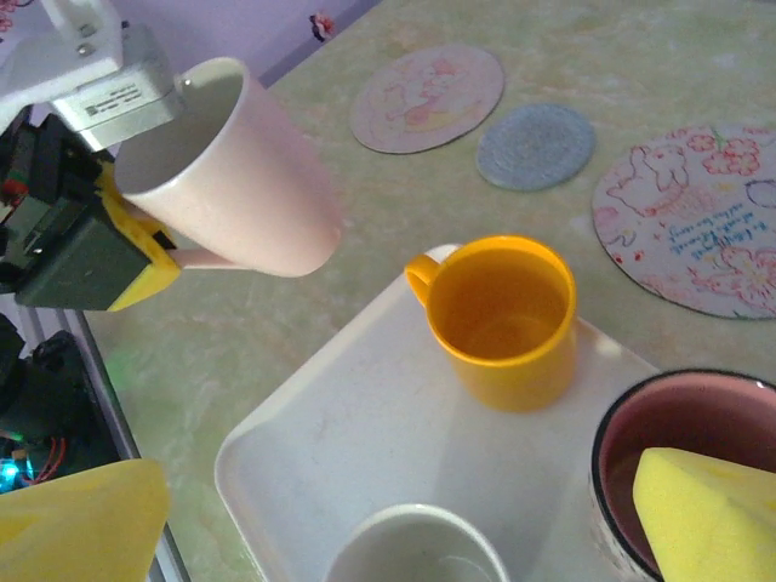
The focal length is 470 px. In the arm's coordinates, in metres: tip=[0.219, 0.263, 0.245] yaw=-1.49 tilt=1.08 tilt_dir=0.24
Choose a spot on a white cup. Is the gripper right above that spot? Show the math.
White cup: at (420, 548)
Where the gripper would land: (492, 552)
Gap right in the image ~ -0.049 m
Gap up in the image ~ 0.011 m
Image right, in the arm's axes = (cos(yaw), sin(yaw)) = (cos(-1.49), sin(-1.49)) = (0.081, -0.997)
Image up, in the arm's axes = (-sin(yaw), cos(yaw)) = (0.997, 0.081)
Move = gap right * image right + gap up * image up = -0.049 * (0.081, -0.997) + 0.011 * (0.997, 0.081) = (0.007, 0.050) m
New position = tip + move = (0.219, 0.263) + (0.007, 0.050) = (0.226, 0.313) m
Distance to move = sqrt(0.007**2 + 0.050**2) = 0.050 m
Lined up (within 0.02 m)? 0.050 >= 0.02, so no
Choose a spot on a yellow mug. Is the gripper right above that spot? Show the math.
Yellow mug: at (503, 318)
Where the gripper would land: (492, 552)
Gap right in the image ~ 0.018 m
Gap up in the image ~ 0.160 m
Image right, in the arm's axes = (cos(yaw), sin(yaw)) = (cos(-1.49), sin(-1.49)) = (0.081, -0.997)
Image up, in the arm's axes = (-sin(yaw), cos(yaw)) = (0.997, 0.081)
Move = gap right * image right + gap up * image up = 0.018 * (0.081, -0.997) + 0.160 * (0.997, 0.081) = (0.161, -0.005) m
New position = tip + move = (0.219, 0.263) + (0.161, -0.005) = (0.380, 0.258) m
Distance to move = sqrt(0.161**2 + (-0.005)**2) = 0.161 m
Lined up (within 0.02 m)? 0.161 >= 0.02, so no
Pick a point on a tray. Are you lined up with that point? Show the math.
Tray: at (327, 423)
Where the gripper would land: (492, 552)
Gap right in the image ~ -0.123 m
Gap up in the image ~ 0.102 m
Image right, in the arm's axes = (cos(yaw), sin(yaw)) = (cos(-1.49), sin(-1.49)) = (0.081, -0.997)
Image up, in the arm's axes = (-sin(yaw), cos(yaw)) = (0.997, 0.081)
Move = gap right * image right + gap up * image up = -0.123 * (0.081, -0.997) + 0.102 * (0.997, 0.081) = (0.092, 0.131) m
New position = tip + move = (0.219, 0.263) + (0.092, 0.131) = (0.311, 0.394) m
Distance to move = sqrt(0.092**2 + 0.131**2) = 0.160 m
Lined up (within 0.02 m)? 0.160 >= 0.02, so no
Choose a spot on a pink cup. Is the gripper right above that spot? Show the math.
Pink cup: at (229, 170)
Where the gripper would land: (492, 552)
Gap right in the image ~ -0.075 m
Gap up in the image ~ 0.135 m
Image right, in the arm's axes = (cos(yaw), sin(yaw)) = (cos(-1.49), sin(-1.49)) = (0.081, -0.997)
Image up, in the arm's axes = (-sin(yaw), cos(yaw)) = (0.997, 0.081)
Move = gap right * image right + gap up * image up = -0.075 * (0.081, -0.997) + 0.135 * (0.997, 0.081) = (0.129, 0.086) m
New position = tip + move = (0.219, 0.263) + (0.129, 0.086) = (0.348, 0.349) m
Distance to move = sqrt(0.129**2 + 0.086**2) = 0.155 m
Lined up (within 0.02 m)? 0.155 >= 0.02, so no
